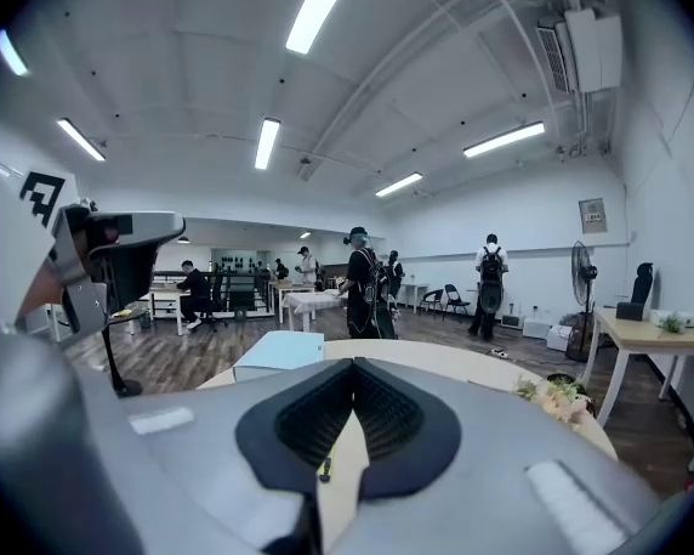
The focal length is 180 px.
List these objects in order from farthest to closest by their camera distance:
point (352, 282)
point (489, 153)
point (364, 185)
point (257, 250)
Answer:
point (257, 250), point (364, 185), point (489, 153), point (352, 282)

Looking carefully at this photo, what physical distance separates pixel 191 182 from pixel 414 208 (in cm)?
571.6

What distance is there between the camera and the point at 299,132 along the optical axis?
281.3 cm

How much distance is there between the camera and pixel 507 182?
8.817 ft

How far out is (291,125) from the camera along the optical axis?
8.595ft

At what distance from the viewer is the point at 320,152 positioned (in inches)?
127.56

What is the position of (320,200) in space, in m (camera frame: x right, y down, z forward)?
(-0.713, -2.055, 4.666)

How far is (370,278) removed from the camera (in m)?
1.806

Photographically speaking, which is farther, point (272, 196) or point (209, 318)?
point (272, 196)

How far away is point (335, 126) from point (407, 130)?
1257mm

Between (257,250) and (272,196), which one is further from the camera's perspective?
(257,250)

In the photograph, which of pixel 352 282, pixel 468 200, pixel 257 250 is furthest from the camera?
pixel 257 250

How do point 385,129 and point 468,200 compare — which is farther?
point 468,200

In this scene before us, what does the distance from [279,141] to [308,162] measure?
1.129 meters

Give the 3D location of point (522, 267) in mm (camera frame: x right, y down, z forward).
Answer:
(3457, -145, 2763)

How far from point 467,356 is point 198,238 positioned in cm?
787.9

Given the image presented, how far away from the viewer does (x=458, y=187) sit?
12.154 feet

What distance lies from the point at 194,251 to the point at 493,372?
9.112 meters

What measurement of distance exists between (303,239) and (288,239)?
590 mm

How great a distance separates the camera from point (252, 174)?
369.4cm

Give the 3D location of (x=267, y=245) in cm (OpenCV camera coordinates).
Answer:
(-283.8, -110.4, 619.3)

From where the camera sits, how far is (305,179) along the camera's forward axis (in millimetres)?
4258

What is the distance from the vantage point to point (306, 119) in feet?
8.167
